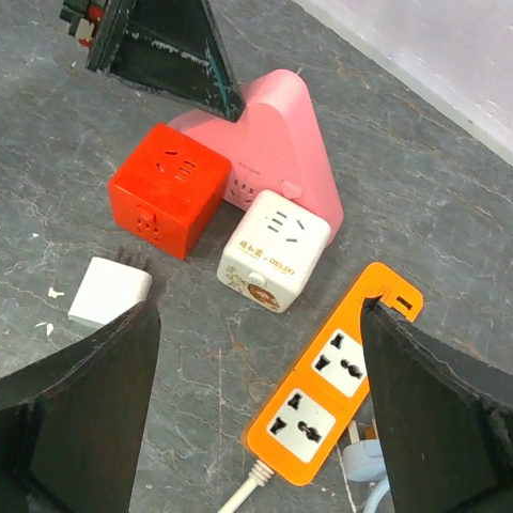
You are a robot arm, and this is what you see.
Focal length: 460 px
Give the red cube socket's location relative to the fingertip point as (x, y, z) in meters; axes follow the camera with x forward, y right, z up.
(0.146, -0.060, 0.065)
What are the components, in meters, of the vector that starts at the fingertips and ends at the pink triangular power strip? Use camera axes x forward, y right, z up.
(0.132, 0.006, 0.086)
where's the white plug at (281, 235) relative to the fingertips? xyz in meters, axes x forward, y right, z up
(0.151, 0.012, 0.031)
